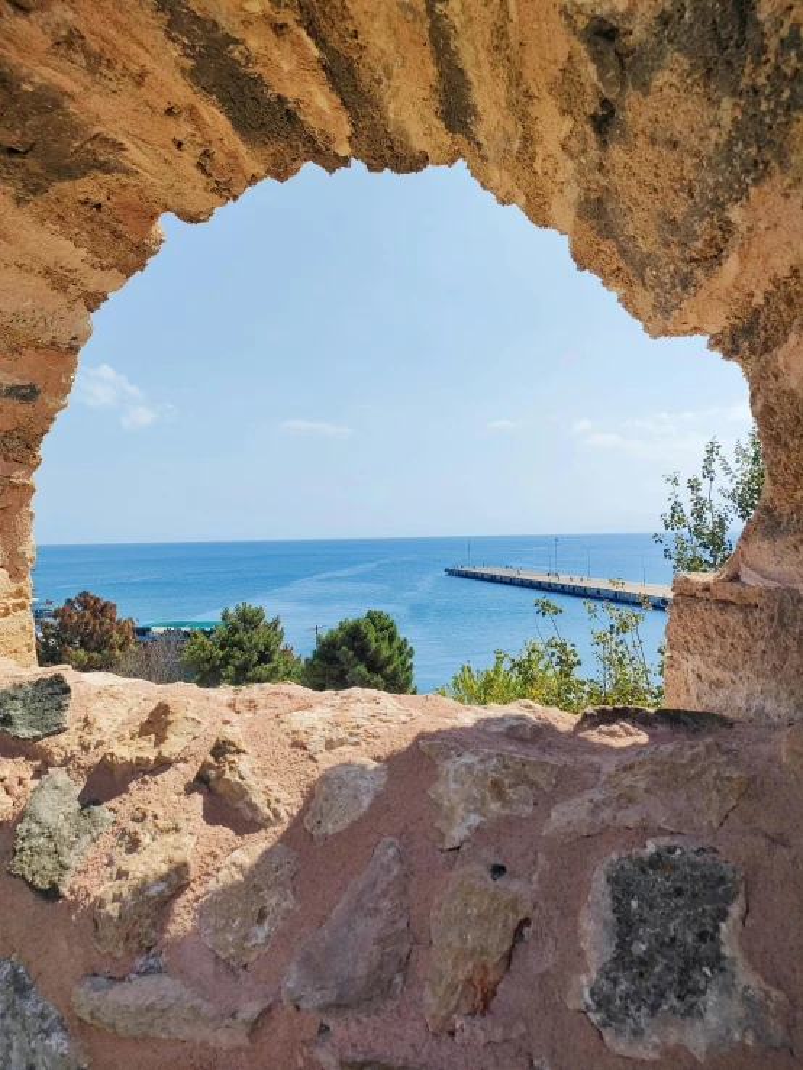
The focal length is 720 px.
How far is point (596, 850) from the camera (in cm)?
102.9
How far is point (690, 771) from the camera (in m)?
1.079
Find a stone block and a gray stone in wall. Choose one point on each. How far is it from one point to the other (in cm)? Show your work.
Stone block: pixel (358, 943), depth: about 102.6 cm
Gray stone in wall: pixel (55, 833), depth: about 121.3 cm
Offset in the image plane: about 52.4 cm
Depth offset = 121.3 - 102.6 = 18.7 cm
Straight-line distance = sqrt(offset in the image plane^2 + depth offset^2) = sqrt(52.4^2 + 18.7^2) = 55.6 cm
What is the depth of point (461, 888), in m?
1.036
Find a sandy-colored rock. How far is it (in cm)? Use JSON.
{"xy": [658, 792], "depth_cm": 106.6}
